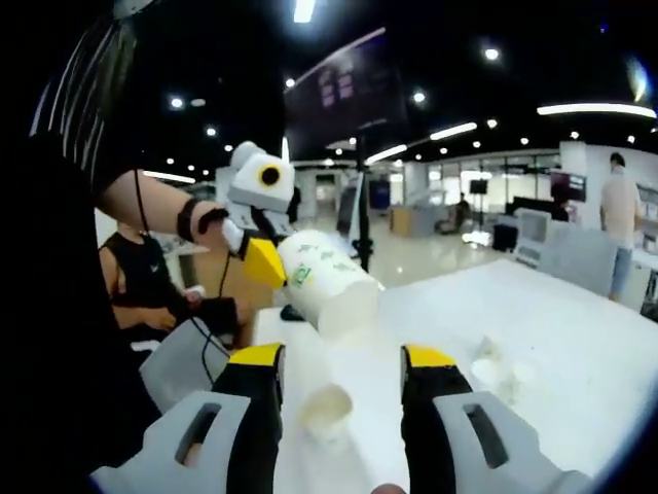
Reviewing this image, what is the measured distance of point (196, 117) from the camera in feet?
8.574

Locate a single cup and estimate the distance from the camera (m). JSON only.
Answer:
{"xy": [328, 407], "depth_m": 0.213}

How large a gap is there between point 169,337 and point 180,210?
20.5cm

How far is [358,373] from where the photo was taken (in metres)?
0.382

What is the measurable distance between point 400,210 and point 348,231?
4.659 meters

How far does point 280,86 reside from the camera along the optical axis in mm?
2407

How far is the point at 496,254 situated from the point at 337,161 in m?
4.557

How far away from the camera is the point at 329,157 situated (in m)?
5.589

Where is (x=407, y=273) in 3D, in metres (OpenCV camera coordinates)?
(1.019, 0.325, 3.151)

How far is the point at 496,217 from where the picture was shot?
12.552 feet

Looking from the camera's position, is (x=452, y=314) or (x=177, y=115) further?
(x=177, y=115)

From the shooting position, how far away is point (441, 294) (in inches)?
26.55

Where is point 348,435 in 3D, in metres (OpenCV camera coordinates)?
(0.013, 0.275, 0.240)

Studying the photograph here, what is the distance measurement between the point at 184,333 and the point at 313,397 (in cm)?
23.1

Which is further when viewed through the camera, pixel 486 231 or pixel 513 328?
pixel 486 231

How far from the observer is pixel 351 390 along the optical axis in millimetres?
337

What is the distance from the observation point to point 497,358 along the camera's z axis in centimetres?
29.9

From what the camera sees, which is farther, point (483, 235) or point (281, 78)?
point (483, 235)
